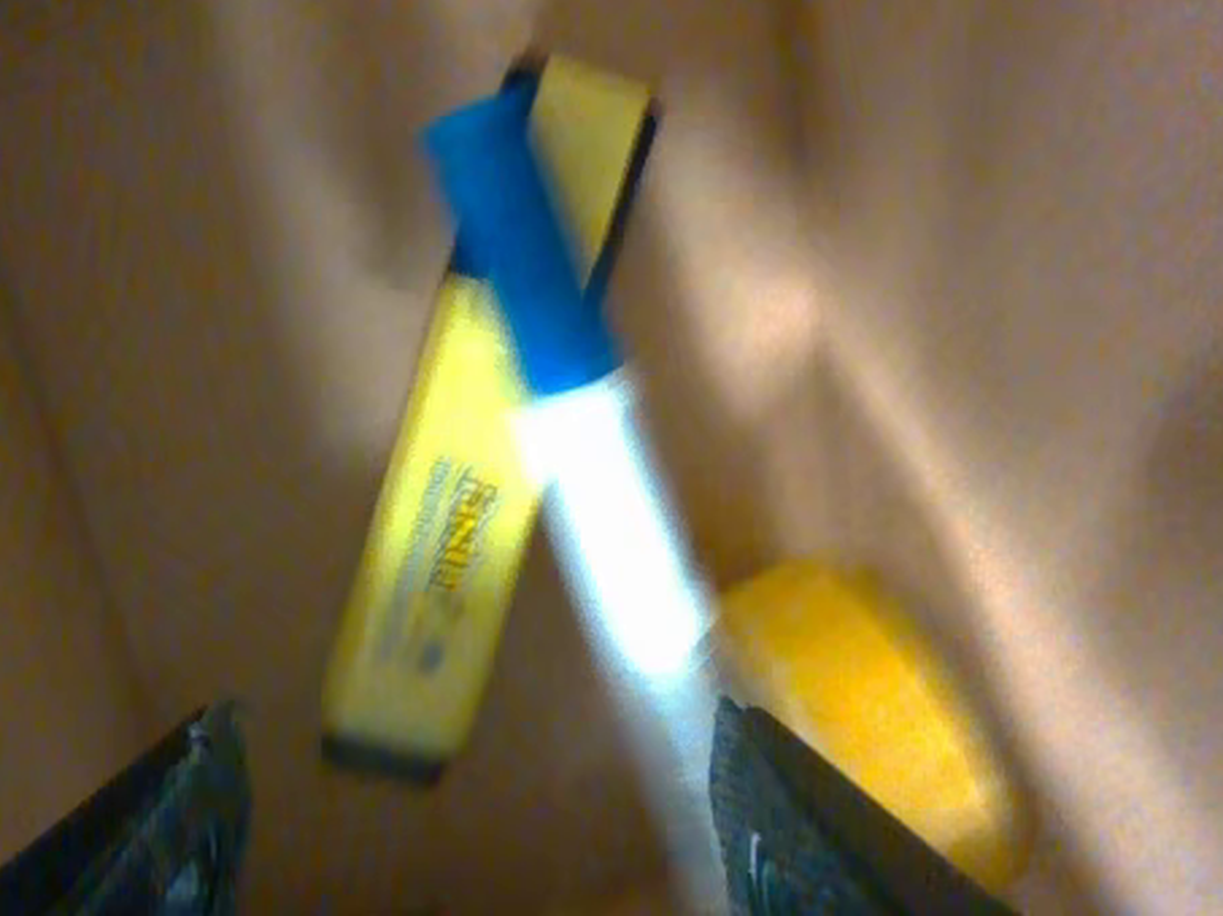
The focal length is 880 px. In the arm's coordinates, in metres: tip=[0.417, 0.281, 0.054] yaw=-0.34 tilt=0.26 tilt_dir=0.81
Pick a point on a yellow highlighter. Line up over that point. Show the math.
Yellow highlighter: at (454, 512)
Going straight down, the gripper lands at: (454, 587)
Error right in the image ≈ 0.001 m
Error up in the image ≈ 0.013 m
Image right, in the arm's axes = (cos(yaw), sin(yaw)) = (cos(-0.34), sin(-0.34)) = (0.943, -0.333)
Image up, in the arm's axes = (-sin(yaw), cos(yaw)) = (0.333, 0.943)
Move = error right × image right + error up × image up = 0.001 × (0.943, -0.333) + 0.013 × (0.333, 0.943) = (0.005, 0.012) m
Goal = tip + move = (0.417, 0.281) + (0.005, 0.012) = (0.422, 0.293) m
Distance to move = √(0.005² + 0.012²) = 0.013 m
Lined up to begin with (within 0.02 m)? 0.013 < 0.02, so yes
